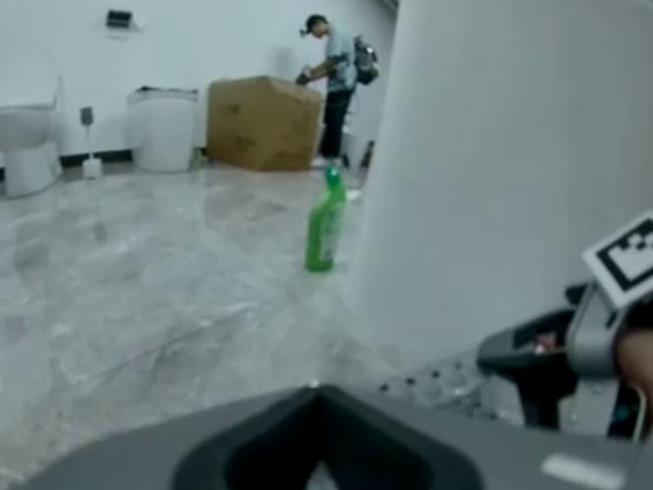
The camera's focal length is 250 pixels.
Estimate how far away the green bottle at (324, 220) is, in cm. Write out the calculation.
True size: about 22.1 cm
Edge pixels: (315, 269), (335, 170)
Apparent size = sqrt((335 - 315)^2 + (269 - 170)^2) = 101 px
Depth = focal length * true size / apparent size = 250 * 22.1 / 101 = 54.7 cm
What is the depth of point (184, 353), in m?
0.324
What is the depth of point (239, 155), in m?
1.758
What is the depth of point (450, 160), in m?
0.287
